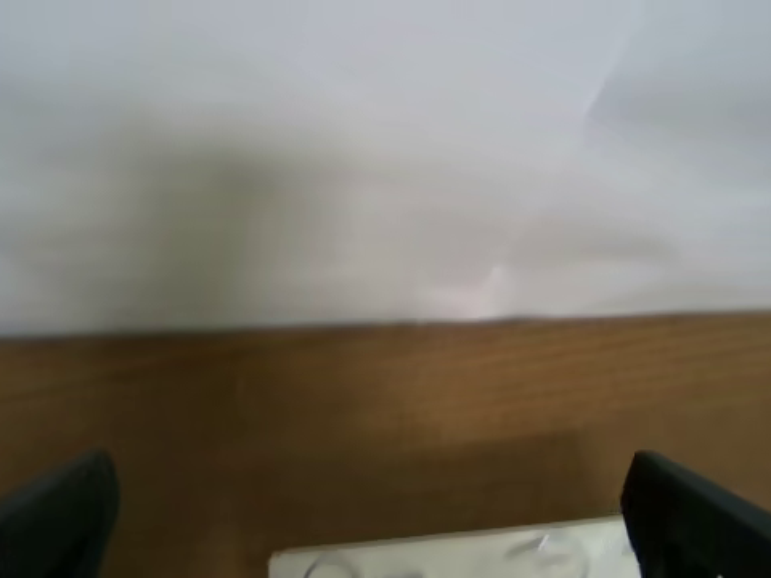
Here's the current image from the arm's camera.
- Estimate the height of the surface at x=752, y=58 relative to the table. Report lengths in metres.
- about 0.185 metres
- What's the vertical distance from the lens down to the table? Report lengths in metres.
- about 0.282 metres
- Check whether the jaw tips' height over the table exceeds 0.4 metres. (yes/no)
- no
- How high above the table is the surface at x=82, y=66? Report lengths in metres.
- about 0.170 metres
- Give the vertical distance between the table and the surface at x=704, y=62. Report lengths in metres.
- about 0.182 metres
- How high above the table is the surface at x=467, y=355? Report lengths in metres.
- about 0.000 metres
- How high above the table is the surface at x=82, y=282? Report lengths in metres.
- about 0.043 metres
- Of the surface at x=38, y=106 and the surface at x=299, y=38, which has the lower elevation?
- the surface at x=38, y=106
